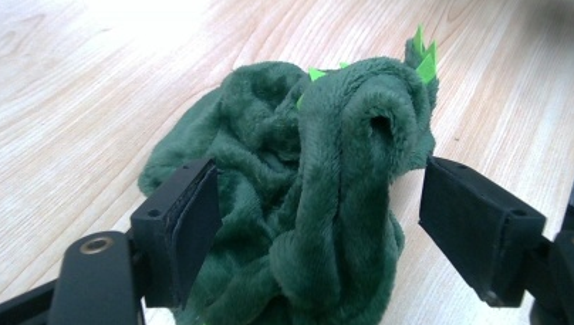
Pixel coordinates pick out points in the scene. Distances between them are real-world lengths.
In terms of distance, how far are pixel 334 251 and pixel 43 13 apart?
29.8 cm

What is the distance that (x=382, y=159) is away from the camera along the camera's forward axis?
0.267 ft

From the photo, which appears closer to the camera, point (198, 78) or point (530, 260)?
point (530, 260)

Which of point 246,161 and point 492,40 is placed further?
point 492,40

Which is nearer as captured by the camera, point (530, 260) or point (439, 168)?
point (530, 260)

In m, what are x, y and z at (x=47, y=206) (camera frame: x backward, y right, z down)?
(-0.185, -0.145, 0.027)

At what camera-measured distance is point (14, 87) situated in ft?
0.707

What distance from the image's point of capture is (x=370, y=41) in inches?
9.91

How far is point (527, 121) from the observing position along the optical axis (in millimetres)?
230

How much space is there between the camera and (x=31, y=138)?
0.201 metres

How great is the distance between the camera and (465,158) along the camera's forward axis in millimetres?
214

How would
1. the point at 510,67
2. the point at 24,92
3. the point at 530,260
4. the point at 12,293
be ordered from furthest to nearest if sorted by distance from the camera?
1. the point at 510,67
2. the point at 24,92
3. the point at 12,293
4. the point at 530,260

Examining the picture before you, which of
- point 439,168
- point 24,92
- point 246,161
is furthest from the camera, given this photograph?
point 24,92

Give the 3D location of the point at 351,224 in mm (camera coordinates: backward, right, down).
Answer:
(-84, 18, 17)

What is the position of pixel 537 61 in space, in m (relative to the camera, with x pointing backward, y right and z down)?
(-0.255, 0.210, -0.085)

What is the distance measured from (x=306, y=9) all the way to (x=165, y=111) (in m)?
0.148

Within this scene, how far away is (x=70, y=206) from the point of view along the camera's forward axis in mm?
185

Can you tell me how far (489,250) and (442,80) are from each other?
0.673 feet

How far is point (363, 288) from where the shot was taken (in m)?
0.087

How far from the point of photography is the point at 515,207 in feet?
0.220

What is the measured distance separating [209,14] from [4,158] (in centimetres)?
17.7

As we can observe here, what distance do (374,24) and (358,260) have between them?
233mm

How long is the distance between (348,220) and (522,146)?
0.207 metres
